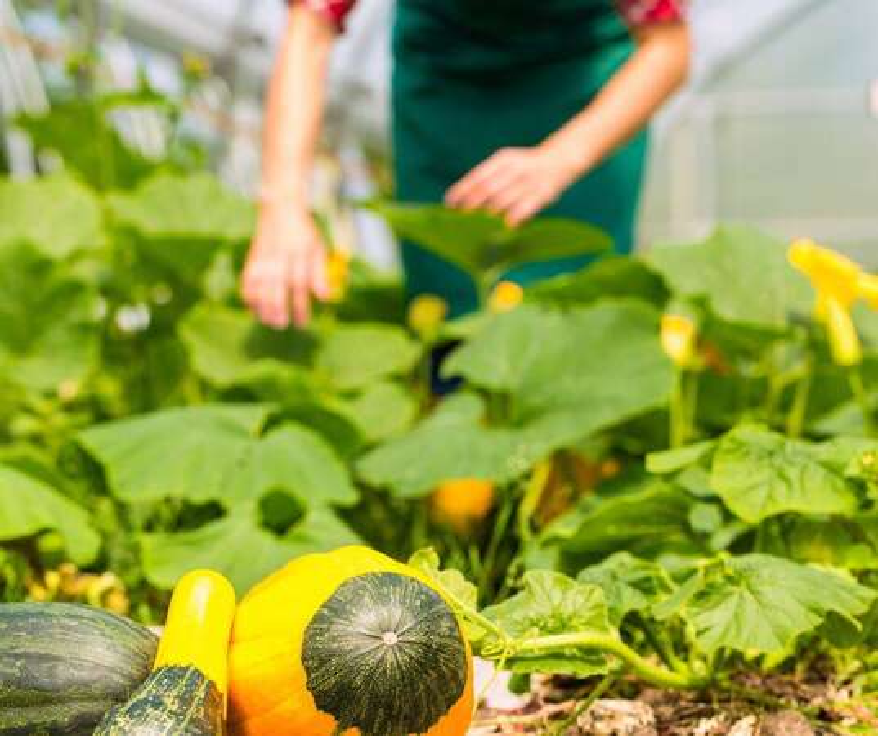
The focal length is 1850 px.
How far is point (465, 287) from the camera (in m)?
2.91
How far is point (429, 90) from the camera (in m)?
2.86
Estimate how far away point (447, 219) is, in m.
2.34
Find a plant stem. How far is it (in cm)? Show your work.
Location: (620, 653)
Endpoints: (520, 640), (708, 682)
Apparent size = √((708 - 520)² + (682 - 640)²) = 193 px
True size ≈ 17.0 cm
Distance = focal length × true size / apparent size = 1850 × 17.0 / 193 = 163.0 cm
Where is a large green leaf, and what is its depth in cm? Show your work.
Location: (215, 457)
Endpoints: (80, 440), (345, 473)
Apparent size = √((345 - 80)² + (473 - 440)²) = 267 px
True size ≈ 29.9 cm
Distance = focal length × true size / apparent size = 1850 × 29.9 / 267 = 207.2 cm
